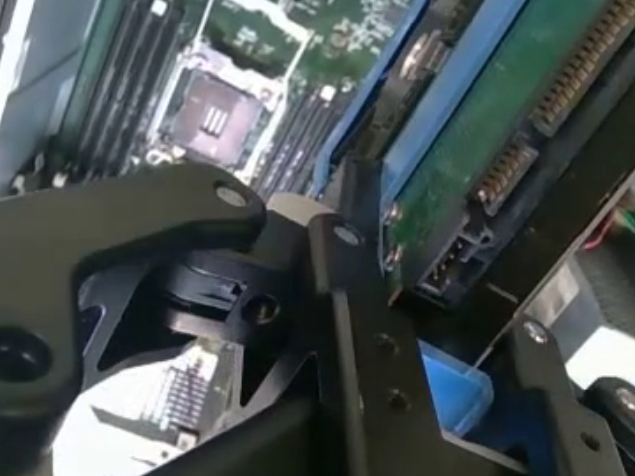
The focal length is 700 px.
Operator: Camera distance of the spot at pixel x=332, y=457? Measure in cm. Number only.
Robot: 7.8
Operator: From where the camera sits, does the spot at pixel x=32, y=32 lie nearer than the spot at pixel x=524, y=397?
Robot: No
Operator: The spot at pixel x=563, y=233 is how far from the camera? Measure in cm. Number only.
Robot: 11.0
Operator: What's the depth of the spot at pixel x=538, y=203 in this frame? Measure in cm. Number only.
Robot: 11.0
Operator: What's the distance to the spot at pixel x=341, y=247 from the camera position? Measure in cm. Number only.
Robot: 11.5
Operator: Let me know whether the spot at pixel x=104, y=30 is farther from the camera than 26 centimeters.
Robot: Yes
